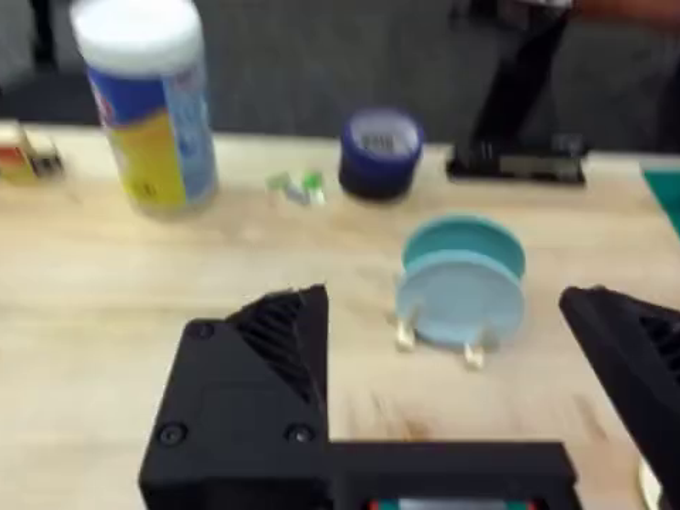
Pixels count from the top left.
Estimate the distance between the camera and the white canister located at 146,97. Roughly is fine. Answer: 46 centimeters.
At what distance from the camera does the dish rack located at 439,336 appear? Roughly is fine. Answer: 51 centimeters.
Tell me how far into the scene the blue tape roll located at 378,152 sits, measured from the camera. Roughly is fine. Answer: 59 centimeters.
